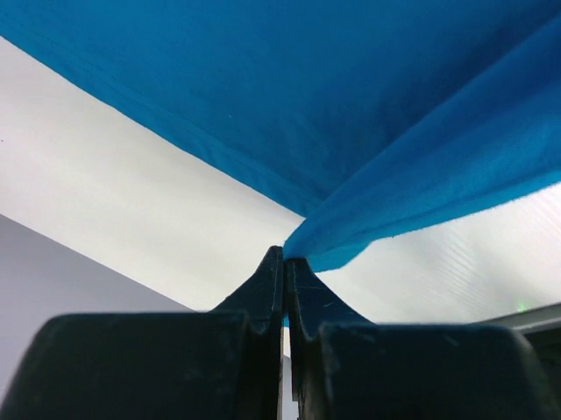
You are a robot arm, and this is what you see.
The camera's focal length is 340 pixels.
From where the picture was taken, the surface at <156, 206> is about 25.2 centimeters away.
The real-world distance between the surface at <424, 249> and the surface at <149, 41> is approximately 19.0 centimeters.
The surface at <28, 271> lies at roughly 36.9 centimeters from the camera.
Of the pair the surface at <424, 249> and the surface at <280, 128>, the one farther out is the surface at <424, 249>.
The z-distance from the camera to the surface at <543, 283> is 21.0 centimeters.
